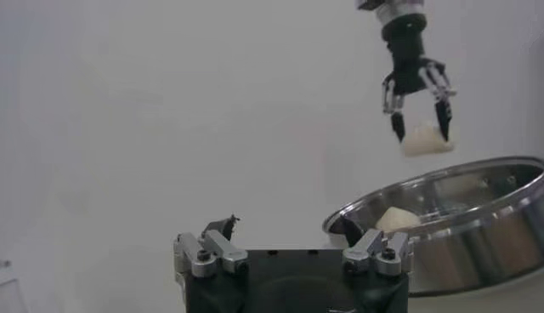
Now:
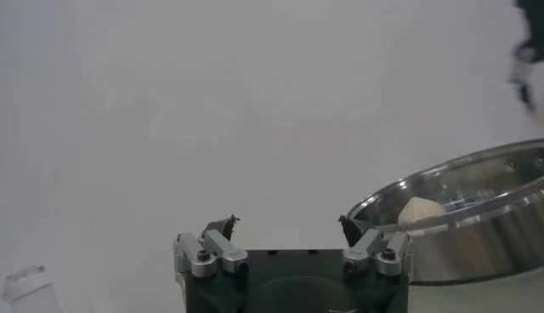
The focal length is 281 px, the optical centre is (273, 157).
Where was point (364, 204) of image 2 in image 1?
[342, 212]
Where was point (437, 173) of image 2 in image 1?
[414, 185]
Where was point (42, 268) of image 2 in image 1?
[8, 262]
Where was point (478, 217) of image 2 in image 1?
[449, 230]
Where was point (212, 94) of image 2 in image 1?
[198, 94]
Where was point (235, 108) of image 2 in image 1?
[220, 109]
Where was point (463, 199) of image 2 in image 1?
[438, 212]
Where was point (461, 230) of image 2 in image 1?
[433, 242]
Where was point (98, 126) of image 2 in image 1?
[77, 118]
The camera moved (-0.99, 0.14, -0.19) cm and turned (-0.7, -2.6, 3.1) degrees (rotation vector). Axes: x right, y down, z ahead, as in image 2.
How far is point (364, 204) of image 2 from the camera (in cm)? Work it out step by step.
Match in image 1: (342, 212)
Lens distortion: small
Without the rotation = (342, 212) rotated by (0.7, 2.6, -3.1) degrees = (358, 205)
Disparity in x = 358 - 364 = -6 px, too small to triangulate
Depth ~ 49.6 cm
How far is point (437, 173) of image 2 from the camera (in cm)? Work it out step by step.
Match in image 1: (414, 185)
Lens distortion: small
Without the rotation = (414, 185) rotated by (0.7, 2.6, -3.1) degrees = (431, 174)
Disparity in x = 431 - 437 = -6 px, too small to triangulate
Depth ~ 50.5 cm
